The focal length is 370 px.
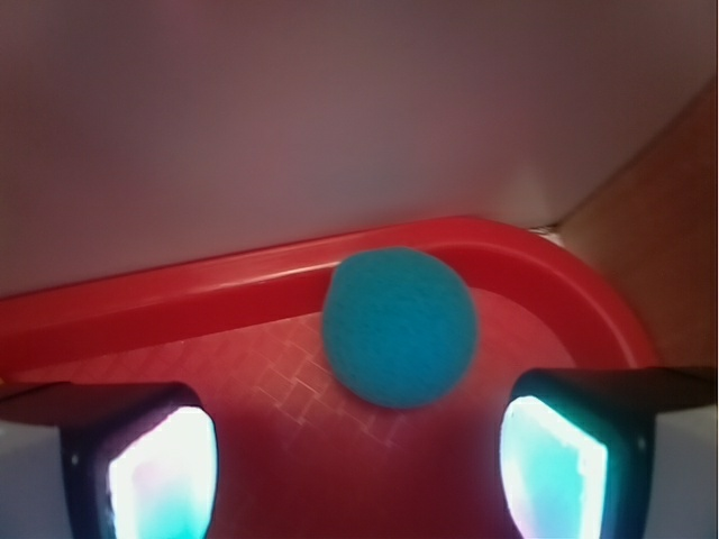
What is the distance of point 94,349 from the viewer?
0.364 feet

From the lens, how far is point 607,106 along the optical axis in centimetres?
8.0

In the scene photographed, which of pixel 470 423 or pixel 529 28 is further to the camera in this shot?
pixel 470 423

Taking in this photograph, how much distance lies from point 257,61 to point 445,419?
10.5cm

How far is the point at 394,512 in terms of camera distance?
10.2cm

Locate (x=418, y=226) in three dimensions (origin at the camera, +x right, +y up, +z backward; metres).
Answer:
(0.024, 0.015, -0.116)

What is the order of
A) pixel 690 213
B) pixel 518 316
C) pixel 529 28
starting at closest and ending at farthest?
pixel 529 28 → pixel 690 213 → pixel 518 316

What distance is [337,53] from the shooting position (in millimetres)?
61

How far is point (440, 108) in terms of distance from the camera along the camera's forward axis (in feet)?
0.251

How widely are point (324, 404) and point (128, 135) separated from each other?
0.086 m

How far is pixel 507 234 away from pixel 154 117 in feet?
0.335

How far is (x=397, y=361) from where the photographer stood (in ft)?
0.276

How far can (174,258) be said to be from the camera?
0.109 meters

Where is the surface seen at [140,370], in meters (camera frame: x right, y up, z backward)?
(-0.062, -0.029, -0.112)

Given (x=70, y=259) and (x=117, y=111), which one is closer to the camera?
(x=117, y=111)

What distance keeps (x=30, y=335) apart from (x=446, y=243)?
128 millimetres

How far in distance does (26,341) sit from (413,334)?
11.3cm

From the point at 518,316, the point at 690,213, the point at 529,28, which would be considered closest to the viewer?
the point at 529,28

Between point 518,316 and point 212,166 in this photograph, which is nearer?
point 212,166

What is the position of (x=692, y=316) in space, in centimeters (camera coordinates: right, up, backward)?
(9.3, -1.1, -9.0)

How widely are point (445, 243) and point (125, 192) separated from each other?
0.088 metres

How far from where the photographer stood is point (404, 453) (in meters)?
0.108

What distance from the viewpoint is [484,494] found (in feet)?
0.341
